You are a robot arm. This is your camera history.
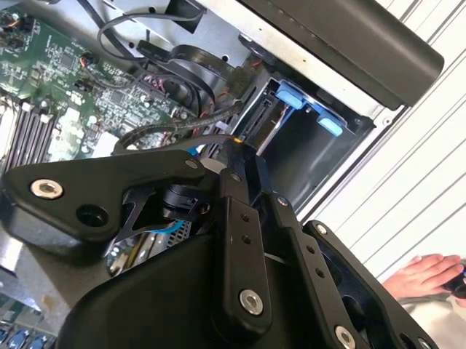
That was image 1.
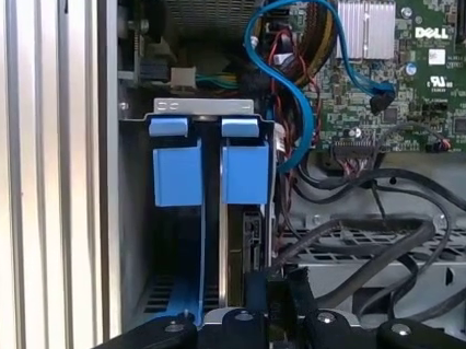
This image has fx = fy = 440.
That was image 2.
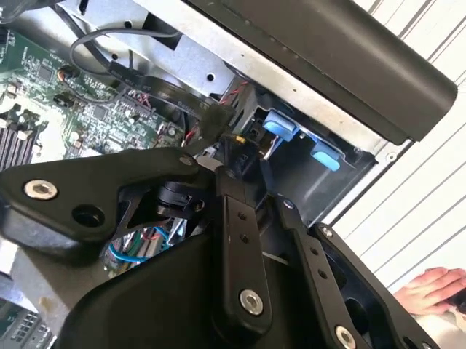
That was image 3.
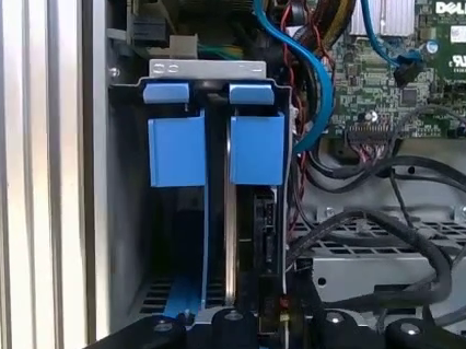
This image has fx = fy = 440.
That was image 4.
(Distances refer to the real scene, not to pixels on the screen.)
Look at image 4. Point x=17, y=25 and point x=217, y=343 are 28.4 centimetres apart.
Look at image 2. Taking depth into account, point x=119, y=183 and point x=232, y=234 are 5.8 centimetres apart.
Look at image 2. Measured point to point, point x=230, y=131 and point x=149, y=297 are 12.6 centimetres apart.
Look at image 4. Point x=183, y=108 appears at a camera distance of 16.9 centimetres.
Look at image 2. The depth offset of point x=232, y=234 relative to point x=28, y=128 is -12.4 centimetres.
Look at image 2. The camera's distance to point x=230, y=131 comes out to 18.9 centimetres.
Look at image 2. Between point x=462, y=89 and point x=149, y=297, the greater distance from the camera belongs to point x=462, y=89.
